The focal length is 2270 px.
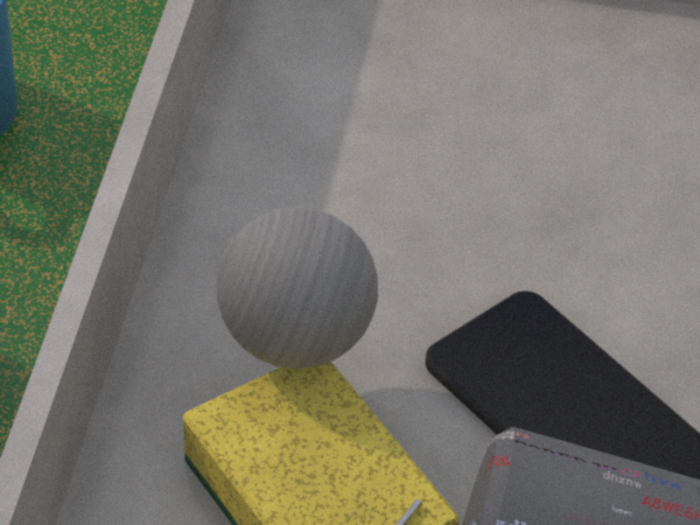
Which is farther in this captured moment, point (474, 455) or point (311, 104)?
point (311, 104)

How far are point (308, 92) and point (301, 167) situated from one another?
0.185 feet

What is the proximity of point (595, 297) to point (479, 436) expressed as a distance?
0.106 m

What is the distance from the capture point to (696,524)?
35.97 inches

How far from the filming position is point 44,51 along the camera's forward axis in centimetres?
122.5

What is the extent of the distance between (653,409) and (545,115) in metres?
0.208

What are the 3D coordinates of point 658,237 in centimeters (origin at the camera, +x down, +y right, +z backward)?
(-1.3, 15.5, -114.2)

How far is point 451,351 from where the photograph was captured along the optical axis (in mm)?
1076

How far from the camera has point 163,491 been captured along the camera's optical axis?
3.365 ft

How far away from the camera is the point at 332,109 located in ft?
3.927

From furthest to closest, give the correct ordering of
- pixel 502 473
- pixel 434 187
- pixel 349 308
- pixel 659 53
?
1. pixel 659 53
2. pixel 434 187
3. pixel 349 308
4. pixel 502 473

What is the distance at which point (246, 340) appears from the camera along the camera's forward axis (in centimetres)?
100.3

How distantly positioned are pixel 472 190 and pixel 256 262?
202 mm

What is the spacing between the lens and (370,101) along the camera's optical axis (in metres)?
1.202

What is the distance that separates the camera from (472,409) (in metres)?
1.058

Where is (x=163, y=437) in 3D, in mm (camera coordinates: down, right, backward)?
(81, -86, -1046)

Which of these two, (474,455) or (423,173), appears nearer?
(474,455)

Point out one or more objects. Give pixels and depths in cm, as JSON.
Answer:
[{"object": "ball", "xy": [297, 288], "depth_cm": 98.4}]
